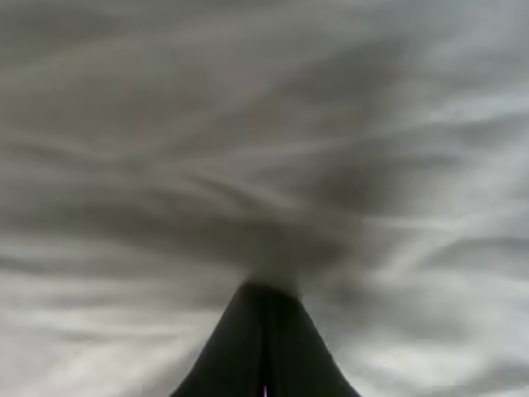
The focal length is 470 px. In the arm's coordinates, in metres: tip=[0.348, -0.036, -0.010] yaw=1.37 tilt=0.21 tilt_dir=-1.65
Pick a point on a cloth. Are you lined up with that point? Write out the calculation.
Cloth: at (361, 86)
Spot straight below the gripper: (267, 296)
Gap right in the picture: about 0.015 m
Gap up in the picture: about 0.048 m
Picture right, in the arm's axes = (cos(yaw), sin(yaw)) = (cos(1.37), sin(1.37)) = (0.199, 0.980)
Picture up, in the arm's axes = (-sin(yaw), cos(yaw)) = (-0.980, 0.199)
Move = gap right * picture right + gap up * picture up = 0.015 * (0.199, 0.980) + 0.048 * (-0.980, 0.199) = (-0.044, 0.024) m
Target = tip + move = (0.348, -0.036) + (-0.044, 0.024) = (0.304, -0.012) m
Length of the move = sqrt((-0.044)^2 + 0.024^2) = 0.050 m
Lined up (within 0.02 m)? 0.050 >= 0.02, so no
